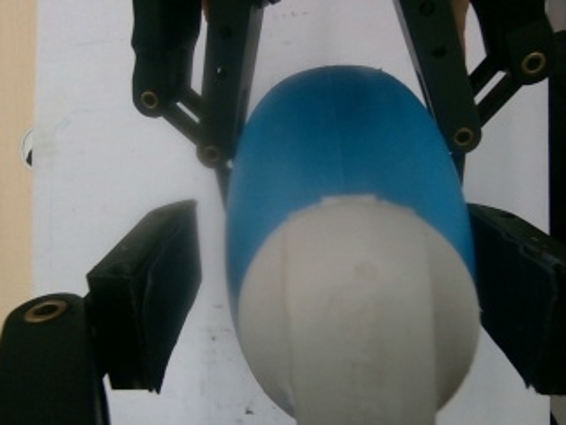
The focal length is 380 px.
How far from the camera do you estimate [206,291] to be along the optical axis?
0.37 m

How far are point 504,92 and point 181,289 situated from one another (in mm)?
96

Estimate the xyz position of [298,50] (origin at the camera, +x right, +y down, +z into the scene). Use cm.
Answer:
(1.4, -15.1, 35.7)

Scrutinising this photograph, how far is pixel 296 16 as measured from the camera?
1.174 feet

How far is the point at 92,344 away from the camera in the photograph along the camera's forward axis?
3.00 inches

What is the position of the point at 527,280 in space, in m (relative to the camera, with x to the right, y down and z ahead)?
(0.055, 0.015, 0.084)

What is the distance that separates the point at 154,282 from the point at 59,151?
0.38 meters

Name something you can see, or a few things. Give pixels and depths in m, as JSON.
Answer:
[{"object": "cap", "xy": [359, 307], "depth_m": 0.044}]

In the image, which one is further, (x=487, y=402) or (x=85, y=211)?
(x=85, y=211)

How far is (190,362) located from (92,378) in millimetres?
331

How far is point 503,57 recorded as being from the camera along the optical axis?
7.9cm

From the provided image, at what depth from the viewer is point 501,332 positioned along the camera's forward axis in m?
0.10

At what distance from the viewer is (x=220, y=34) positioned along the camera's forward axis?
80mm

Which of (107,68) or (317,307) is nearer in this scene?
(317,307)

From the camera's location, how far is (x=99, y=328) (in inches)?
3.41

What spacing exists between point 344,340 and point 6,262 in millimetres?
503

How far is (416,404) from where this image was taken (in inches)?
1.80

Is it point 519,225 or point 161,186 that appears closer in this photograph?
point 519,225
